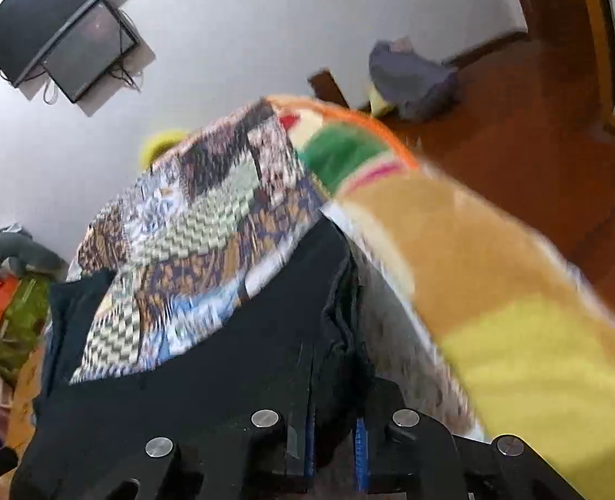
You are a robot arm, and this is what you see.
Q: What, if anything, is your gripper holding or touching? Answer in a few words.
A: A fold of dark fabric
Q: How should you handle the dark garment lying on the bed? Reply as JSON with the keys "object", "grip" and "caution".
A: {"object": "dark garment", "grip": "pinch a fold of the fabric gently but firmly", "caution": "move slowly and avoid catching the patchwork cover underneath"}
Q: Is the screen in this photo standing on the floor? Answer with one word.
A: No
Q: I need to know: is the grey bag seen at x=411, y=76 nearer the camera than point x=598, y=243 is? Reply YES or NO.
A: NO
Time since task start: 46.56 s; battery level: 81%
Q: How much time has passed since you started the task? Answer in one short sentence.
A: 46.56 s have passed since I started the task.
